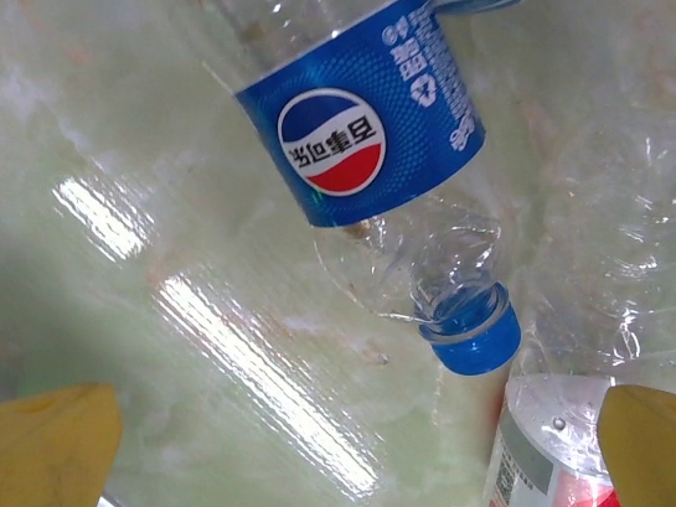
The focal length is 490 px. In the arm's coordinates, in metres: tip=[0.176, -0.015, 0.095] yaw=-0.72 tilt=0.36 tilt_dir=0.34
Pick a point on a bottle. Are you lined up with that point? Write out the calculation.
Bottle: at (390, 227)
Spot straight below the gripper: (317, 264)
Error right in the image: about 0.026 m
Error up in the image: about 0.014 m
Image right, in the arm's axes = (cos(yaw), sin(yaw)) = (cos(-0.72), sin(-0.72)) = (0.752, -0.659)
Image up, in the arm's axes = (-sin(yaw), cos(yaw)) = (0.659, 0.752)
Move = error right * image right + error up * image up = 0.026 * (0.752, -0.659) + 0.014 * (0.659, 0.752) = (0.029, -0.007) m
Target = tip + move = (0.176, -0.015) + (0.029, -0.007) = (0.205, -0.022) m
Distance to move = sqrt(0.029^2 + (-0.007)^2) = 0.030 m
Lined up (within 0.02 m)? 0.030 >= 0.02, so no
